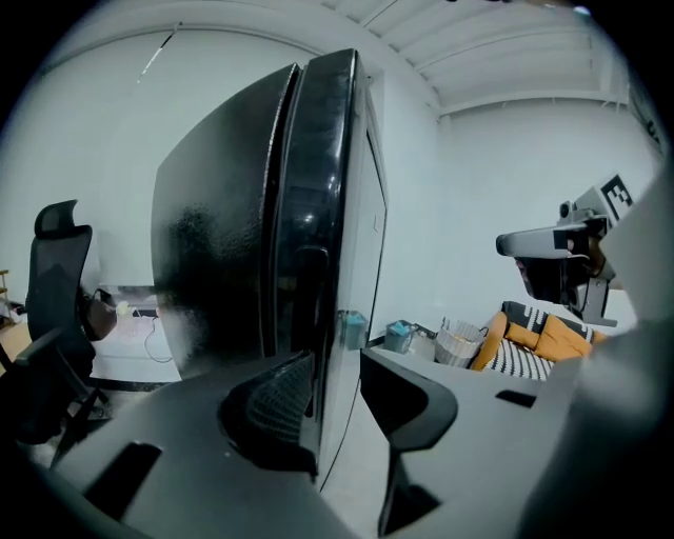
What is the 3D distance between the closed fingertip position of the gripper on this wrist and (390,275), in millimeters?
1225

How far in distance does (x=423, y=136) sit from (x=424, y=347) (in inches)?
84.44

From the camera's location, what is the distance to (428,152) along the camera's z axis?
127.2cm

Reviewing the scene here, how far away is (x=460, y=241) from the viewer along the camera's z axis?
1.376m

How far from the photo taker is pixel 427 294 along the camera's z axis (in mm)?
1618

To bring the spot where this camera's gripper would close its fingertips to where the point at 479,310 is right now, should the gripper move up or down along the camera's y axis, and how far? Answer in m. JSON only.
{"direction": "down", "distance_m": 0.335}

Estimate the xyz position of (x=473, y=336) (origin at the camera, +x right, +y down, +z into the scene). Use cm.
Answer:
(112.9, 54.8, 101.7)

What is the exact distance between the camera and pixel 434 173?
137.2 cm

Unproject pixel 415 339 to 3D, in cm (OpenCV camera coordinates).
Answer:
(83.0, 73.3, 149.8)

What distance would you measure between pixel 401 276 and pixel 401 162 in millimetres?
974

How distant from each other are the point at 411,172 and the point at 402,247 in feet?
2.257

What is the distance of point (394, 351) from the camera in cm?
118.8

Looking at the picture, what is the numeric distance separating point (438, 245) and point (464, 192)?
653 millimetres

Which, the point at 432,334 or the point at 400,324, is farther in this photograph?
the point at 432,334

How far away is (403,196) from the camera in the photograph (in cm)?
118.8

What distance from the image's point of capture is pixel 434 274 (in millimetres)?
1620

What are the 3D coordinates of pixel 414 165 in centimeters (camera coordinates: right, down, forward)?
(70.0, -94.7, 119.8)

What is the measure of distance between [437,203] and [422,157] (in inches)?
19.96

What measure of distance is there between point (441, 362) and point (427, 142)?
2041mm

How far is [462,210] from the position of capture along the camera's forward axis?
1.339m

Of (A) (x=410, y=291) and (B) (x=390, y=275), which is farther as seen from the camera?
(A) (x=410, y=291)

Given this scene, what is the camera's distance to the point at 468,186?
49.86 inches

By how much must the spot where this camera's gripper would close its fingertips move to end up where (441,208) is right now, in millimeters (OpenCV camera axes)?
(1158, -737, 1402)
